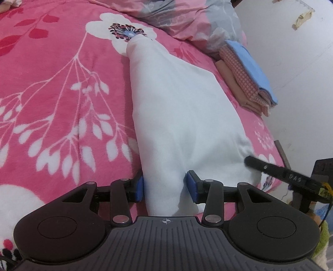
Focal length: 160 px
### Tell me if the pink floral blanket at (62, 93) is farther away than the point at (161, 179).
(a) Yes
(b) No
a

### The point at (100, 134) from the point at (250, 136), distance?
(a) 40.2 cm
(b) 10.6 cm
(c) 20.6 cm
a

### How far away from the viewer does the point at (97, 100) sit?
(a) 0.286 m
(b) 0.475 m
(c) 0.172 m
c

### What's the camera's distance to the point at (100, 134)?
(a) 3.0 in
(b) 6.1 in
b

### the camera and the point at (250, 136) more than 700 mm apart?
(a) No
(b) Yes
a

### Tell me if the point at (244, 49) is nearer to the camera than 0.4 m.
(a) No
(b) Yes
a

